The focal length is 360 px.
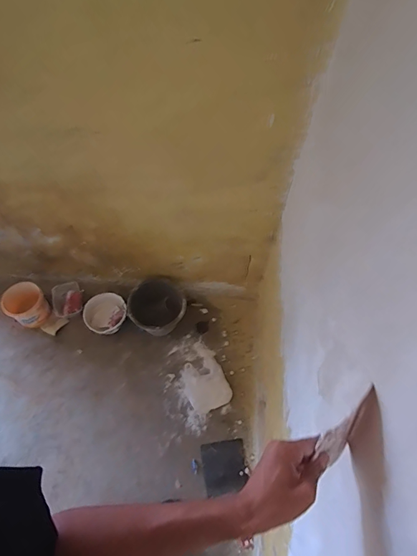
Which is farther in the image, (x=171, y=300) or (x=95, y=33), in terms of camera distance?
(x=171, y=300)

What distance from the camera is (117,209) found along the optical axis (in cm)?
124.9

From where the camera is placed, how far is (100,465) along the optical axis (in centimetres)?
136.1

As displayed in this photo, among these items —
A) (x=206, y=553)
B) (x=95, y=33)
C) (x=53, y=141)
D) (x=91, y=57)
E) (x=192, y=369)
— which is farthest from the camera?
(x=192, y=369)

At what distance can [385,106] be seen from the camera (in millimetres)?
861

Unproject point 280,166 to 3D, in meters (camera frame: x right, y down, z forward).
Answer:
(0.209, -0.325, 1.043)

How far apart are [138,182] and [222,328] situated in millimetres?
807

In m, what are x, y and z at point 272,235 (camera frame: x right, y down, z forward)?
(0.232, -0.154, 1.318)

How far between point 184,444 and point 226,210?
2.978 ft

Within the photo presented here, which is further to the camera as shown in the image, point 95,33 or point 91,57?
point 91,57

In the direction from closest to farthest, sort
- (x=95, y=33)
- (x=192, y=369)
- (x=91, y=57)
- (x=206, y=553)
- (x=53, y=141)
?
(x=95, y=33), (x=91, y=57), (x=53, y=141), (x=206, y=553), (x=192, y=369)

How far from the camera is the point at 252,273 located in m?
1.572

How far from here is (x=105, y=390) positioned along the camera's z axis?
150.9cm

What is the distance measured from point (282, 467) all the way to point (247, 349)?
3.926 ft

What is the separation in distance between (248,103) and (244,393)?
107.9cm

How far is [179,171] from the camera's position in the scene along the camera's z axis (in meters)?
1.107

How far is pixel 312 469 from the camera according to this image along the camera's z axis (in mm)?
438

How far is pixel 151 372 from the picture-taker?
155.0 centimetres

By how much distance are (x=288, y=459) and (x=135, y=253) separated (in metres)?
1.194

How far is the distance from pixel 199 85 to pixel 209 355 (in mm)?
1083

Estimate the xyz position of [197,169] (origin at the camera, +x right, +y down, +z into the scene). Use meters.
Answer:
(-0.034, -0.333, 1.092)

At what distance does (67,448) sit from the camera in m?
1.385

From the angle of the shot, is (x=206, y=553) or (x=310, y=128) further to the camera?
(x=206, y=553)
